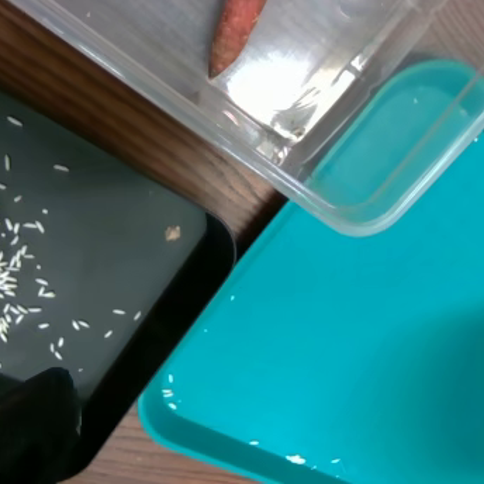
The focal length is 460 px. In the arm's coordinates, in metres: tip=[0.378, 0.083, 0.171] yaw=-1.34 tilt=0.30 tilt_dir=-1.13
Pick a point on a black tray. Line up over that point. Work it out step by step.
Black tray: at (116, 266)
Going straight down, the gripper lands at: (203, 174)
Offset right in the picture ≈ -0.051 m
Offset up in the picture ≈ -0.049 m
Picture right, in the arm's axes = (cos(yaw), sin(yaw)) = (cos(-1.34), sin(-1.34)) = (0.229, -0.973)
Picture up, in the arm's axes = (-sin(yaw), cos(yaw)) = (0.973, 0.229)
Move = offset right · picture right + offset up · picture up = -0.051 · (0.229, -0.973) + (-0.049) · (0.973, 0.229) = (-0.059, 0.038) m
Goal = tip + move = (0.378, 0.083) + (-0.059, 0.038) = (0.319, 0.121) m
Distance to move = √((-0.059)² + 0.038²) = 0.070 m
Lined up to begin with (within 0.02 m)? 0.070 ≥ 0.02, so no
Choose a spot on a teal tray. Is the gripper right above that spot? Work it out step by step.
Teal tray: at (362, 345)
Going straight down, the gripper lands at: (203, 174)
Offset right in the picture ≈ 0.104 m
Offset up in the picture ≈ -0.134 m
Picture right, in the arm's axes = (cos(yaw), sin(yaw)) = (cos(-1.34), sin(-1.34)) = (0.229, -0.973)
Picture up, in the arm's axes = (-sin(yaw), cos(yaw)) = (0.973, 0.229)
Move = offset right · picture right + offset up · picture up = 0.104 · (0.229, -0.973) + (-0.134) · (0.973, 0.229) = (-0.107, -0.132) m
Goal = tip + move = (0.378, 0.083) + (-0.107, -0.132) = (0.271, -0.049) m
Distance to move = √((-0.107)² + (-0.132)²) = 0.170 m
Lined up (within 0.02 m)? 0.170 ≥ 0.02, so no
